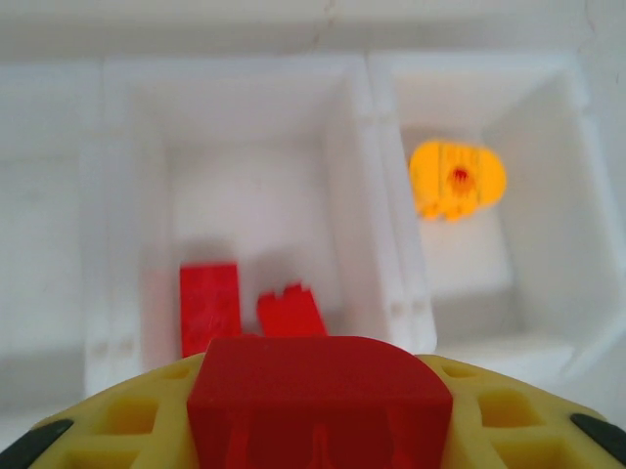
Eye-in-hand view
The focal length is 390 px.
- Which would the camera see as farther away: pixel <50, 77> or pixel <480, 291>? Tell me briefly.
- Out of pixel <50, 77> and pixel <480, 291>, the one further from the camera is pixel <480, 291>.
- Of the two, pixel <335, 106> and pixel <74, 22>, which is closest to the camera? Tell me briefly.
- Between pixel <74, 22> and pixel <335, 106>, the nearer to the camera turns out to be pixel <335, 106>.
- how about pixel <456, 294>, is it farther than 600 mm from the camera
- no
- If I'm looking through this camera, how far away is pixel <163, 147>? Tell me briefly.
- Along the camera's viewing axis, pixel <163, 147> is 234 mm out.
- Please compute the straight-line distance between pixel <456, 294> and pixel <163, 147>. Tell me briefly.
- The straight-line distance between pixel <456, 294> and pixel <163, 147> is 208 mm.
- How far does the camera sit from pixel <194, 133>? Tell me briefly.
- Pixel <194, 133> sits 229 mm from the camera.
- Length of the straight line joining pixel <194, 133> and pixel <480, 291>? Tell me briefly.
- Pixel <480, 291> lies at a distance from pixel <194, 133> of about 209 mm.
